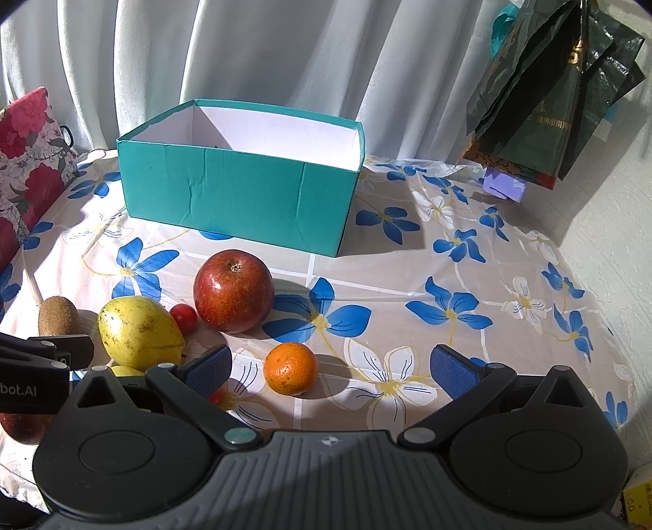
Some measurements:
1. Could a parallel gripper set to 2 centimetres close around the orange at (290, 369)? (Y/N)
N
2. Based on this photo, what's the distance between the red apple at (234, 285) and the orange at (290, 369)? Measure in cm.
7.6 centimetres
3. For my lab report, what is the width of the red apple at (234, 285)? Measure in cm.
6.8 centimetres
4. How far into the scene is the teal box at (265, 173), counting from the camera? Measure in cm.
28.5 centimetres
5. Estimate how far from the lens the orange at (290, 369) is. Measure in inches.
8.0 inches
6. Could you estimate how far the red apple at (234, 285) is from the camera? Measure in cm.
22.5 centimetres
